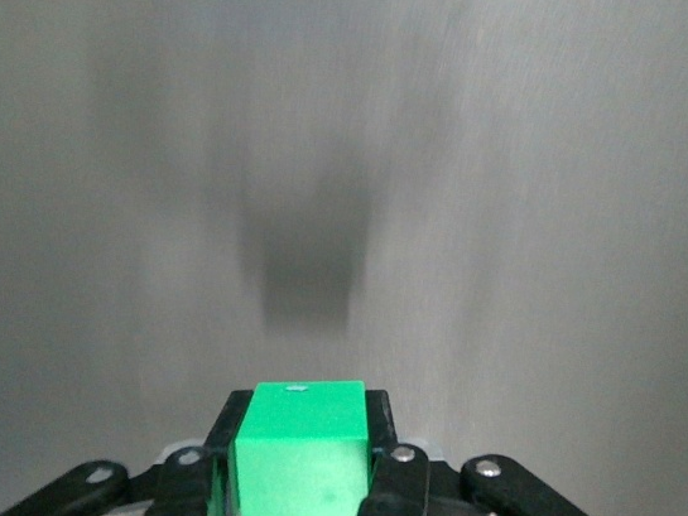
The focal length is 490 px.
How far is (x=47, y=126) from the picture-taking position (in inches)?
7.52

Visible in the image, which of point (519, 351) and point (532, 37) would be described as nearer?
point (532, 37)

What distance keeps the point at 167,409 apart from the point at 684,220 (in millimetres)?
230

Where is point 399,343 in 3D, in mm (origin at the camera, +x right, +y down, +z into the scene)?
(23, 36, 208)

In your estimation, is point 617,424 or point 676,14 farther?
point 617,424

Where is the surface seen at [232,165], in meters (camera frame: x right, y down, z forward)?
(-0.044, -0.036, 0.192)

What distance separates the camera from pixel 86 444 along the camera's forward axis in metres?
0.226

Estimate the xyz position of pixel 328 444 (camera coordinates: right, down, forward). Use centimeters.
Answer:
(-0.4, 4.6, 12.0)

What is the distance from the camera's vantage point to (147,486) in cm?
11.4

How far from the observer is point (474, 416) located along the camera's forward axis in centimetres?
21.5

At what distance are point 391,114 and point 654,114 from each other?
0.098m

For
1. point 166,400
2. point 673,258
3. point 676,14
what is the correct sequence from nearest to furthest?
point 676,14 < point 673,258 < point 166,400

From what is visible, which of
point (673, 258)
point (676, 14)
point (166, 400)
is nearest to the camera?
point (676, 14)

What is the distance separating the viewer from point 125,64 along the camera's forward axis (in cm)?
18.4

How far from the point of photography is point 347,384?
0.150m

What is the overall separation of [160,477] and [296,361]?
10.3cm

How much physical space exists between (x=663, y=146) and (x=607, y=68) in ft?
0.121

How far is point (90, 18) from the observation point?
18.1 centimetres

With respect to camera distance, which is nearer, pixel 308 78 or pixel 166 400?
pixel 308 78

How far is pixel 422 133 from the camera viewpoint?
7.34 inches

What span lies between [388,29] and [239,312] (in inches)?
4.96

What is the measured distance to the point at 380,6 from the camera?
6.94 inches

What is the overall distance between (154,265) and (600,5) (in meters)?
0.197
